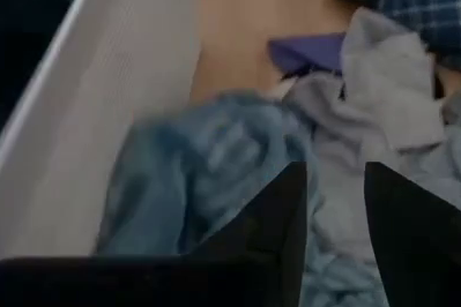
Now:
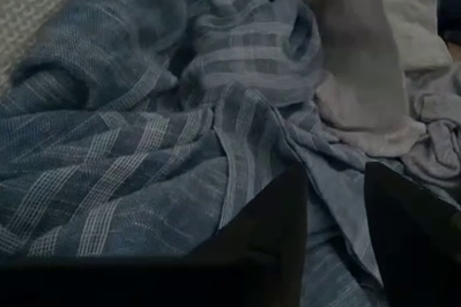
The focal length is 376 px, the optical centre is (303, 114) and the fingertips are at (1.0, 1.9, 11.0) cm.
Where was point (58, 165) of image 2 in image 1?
out of view
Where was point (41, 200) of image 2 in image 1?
out of view
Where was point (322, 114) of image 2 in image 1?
[321, 241]
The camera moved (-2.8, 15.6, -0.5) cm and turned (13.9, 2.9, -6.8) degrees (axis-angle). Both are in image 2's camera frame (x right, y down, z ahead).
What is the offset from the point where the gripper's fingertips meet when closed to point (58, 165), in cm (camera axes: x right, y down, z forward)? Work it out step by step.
Same point in image 1: out of view, so can't triangulate
Depth by eye ≈ 12.8 cm
Right of the camera ≈ -8.5 cm
Down from the camera ≈ 1.8 cm
From the fingertips = (right, down, depth) - fingertips = (-8.5, 1.8, 12.8) - (1.0, 1.9, 11.0) = (-9.5, -0.1, 1.8) cm
Would closing now pinch that exact spot? no
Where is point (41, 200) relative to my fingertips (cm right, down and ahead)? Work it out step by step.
Same point in image 1: out of view, so can't triangulate
Depth by eye ≈ 12.1 cm
Right of the camera ≈ -8.6 cm
Down from the camera ≈ 2.8 cm
From the fingertips = (right, down, depth) - fingertips = (-8.6, 2.8, 12.1) - (1.0, 1.9, 11.0) = (-9.6, 0.9, 1.1) cm
Would closing now pinch that exact spot? no
